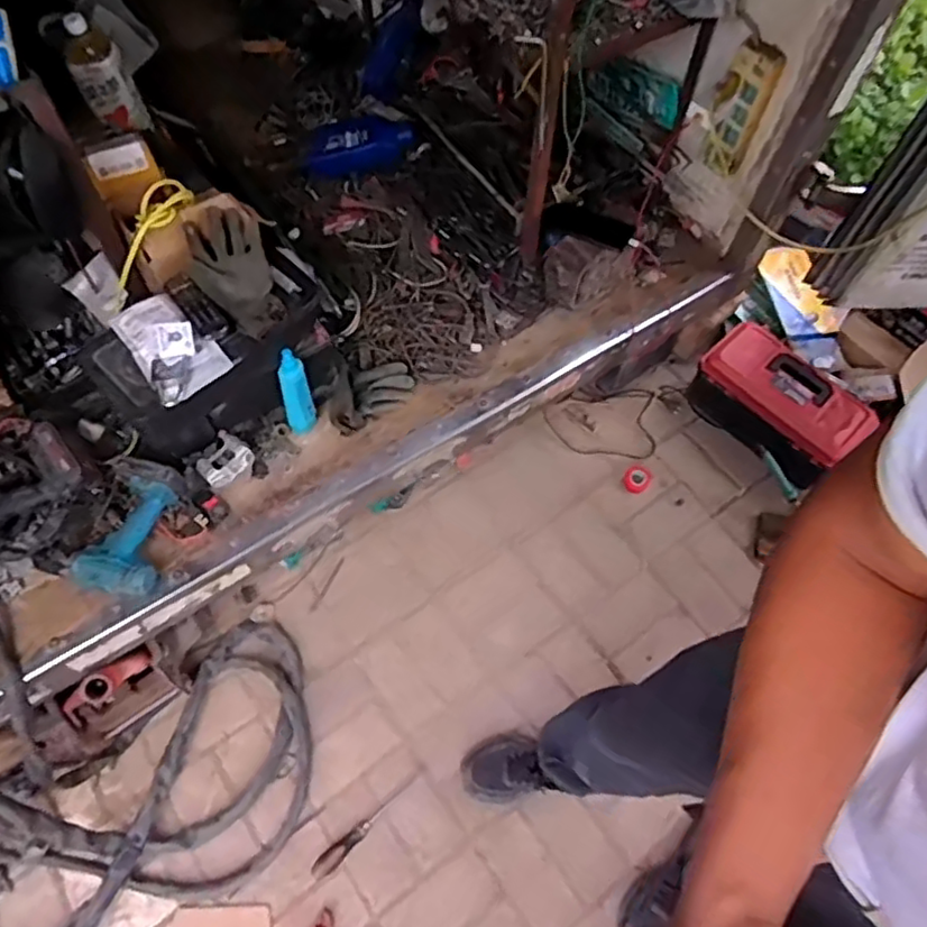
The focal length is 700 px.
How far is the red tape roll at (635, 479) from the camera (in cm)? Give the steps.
Edge pixels: (621, 479), (652, 479)
Actual span ≈ 6.9 cm
Span in the image = 652 - 621 = 31 px
Depth = focal length × actual span / span in the image = 700 × 6.9 / 31 = 155.8 cm
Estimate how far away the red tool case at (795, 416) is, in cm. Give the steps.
Edge pixels: (706, 351), (846, 455)
Actual span ≈ 40.3 cm
Span in the image = √((846 - 706)² + (455 - 351)²) = 174 px
Depth = focal length × actual span / span in the image = 700 × 40.3 / 174 = 162.1 cm
